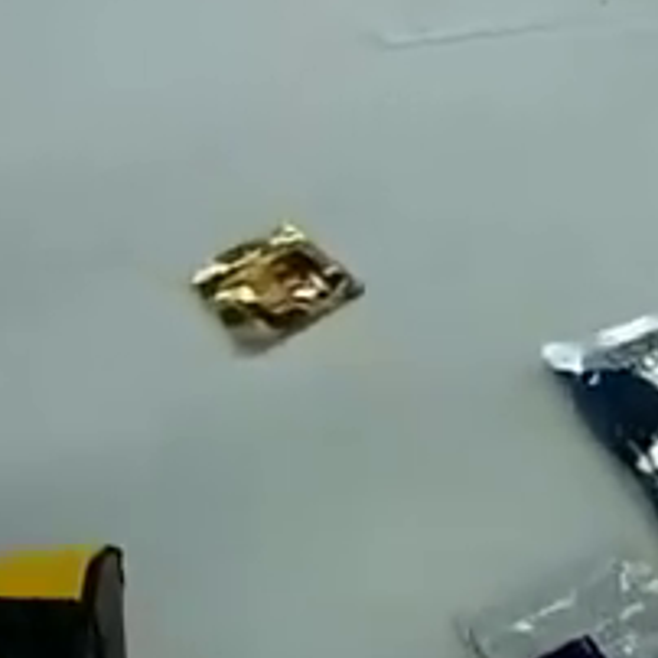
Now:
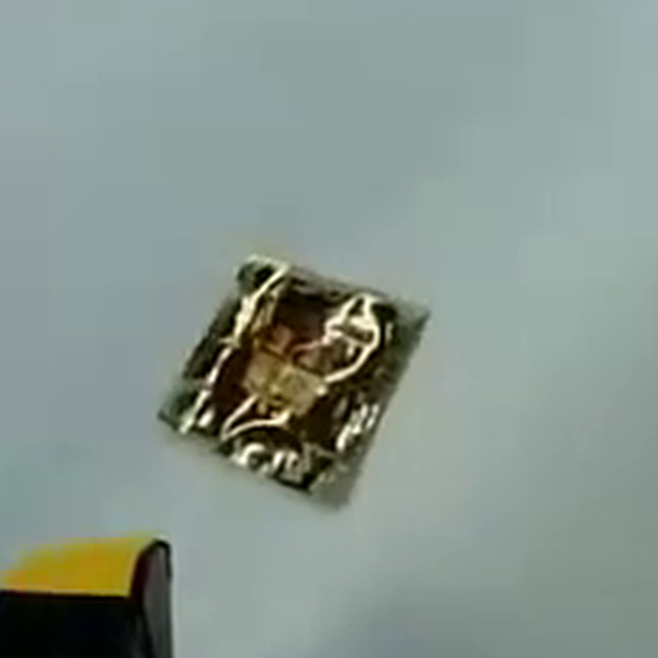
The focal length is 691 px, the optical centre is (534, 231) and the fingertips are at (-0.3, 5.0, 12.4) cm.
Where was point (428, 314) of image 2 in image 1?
[365, 291]
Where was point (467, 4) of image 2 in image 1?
[503, 155]
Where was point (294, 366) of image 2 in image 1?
[278, 283]
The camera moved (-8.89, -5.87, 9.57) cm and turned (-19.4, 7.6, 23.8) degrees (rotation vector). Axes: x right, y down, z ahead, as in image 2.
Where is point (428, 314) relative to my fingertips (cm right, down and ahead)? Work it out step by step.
Match in image 1: (365, 291)
Lens distortion: small
With the camera's turn undone = (365, 291) rotated by (19.4, -7.6, -23.8) degrees = (255, 145)
Shift in x = 255 − 428 = -173 px
Pixels from centre = 255 − 534 = -279 px
Depth = (focal length × move right − pixels from centre × move ahead) ÷ shift = (691 × (-8.89) − (-279) × 9.57) ÷ (-173) = (-6142.99 − (-2670.03)) ÷ (-173) = -3472.96 ÷ (-173) = 20.1 cm
Right of the camera = (x − centre x) × depth ÷ focal length = (428 − 534) × 20.1 ÷ 691 = -3.1 cm
Down from the camera = (y − centre y) × depth ÷ focal length = (314 − 231) × 20.1 ÷ 691 = 2.4 cm
Offset = (right, down, depth) − fingertips = (-3.1, 2.4, 20.1) − (-0.3, 5.0, 12.4) = (-2.8, -2.6, 7.7) cm
Between the fingers? no
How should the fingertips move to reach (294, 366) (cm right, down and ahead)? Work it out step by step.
Match in image 1: (278, 283)
Lens distortion: large, but it has little effect on this depth
With the camera's turn undone = (278, 283) rotated by (19.4, -7.6, -23.8) degrees = (165, 175)
Shift in y = 175 − 366 = -191 px
Pixels from centre = 175 − 231 = -56 px
Depth = (focal length × move down − pixels from centre × move ahead) ÷ shift = (691 × (-5.87) − (-56) × 9.57) ÷ (-191) = (-4056.17 − (-535.92)) ÷ (-191) = -3520.25 ÷ (-191) = 18.4 cm
Right of the camera ≈ -6.8 cm
Down from the camera ≈ 3.8 cm
Offset = (right, down, depth) − fingertips = (-6.8, 3.8, 18.4) − (-0.3, 5.0, 12.4) = (-6.5, -1.2, 6.0) cm
Between the fingers? no
